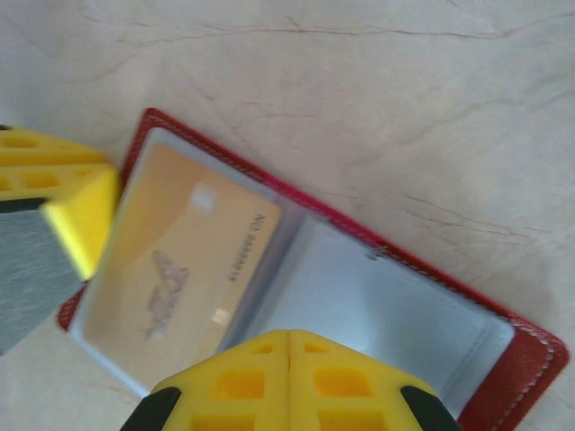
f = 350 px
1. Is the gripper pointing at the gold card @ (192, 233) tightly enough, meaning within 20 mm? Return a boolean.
False
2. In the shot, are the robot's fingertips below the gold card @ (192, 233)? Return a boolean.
True.
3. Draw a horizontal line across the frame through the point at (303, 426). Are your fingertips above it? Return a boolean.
True.
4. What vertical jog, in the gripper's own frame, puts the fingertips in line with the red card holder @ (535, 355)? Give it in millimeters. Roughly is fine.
5 mm down.
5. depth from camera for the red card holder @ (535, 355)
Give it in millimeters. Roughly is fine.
~97 mm.
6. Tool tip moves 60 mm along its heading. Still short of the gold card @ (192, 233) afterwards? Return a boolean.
False
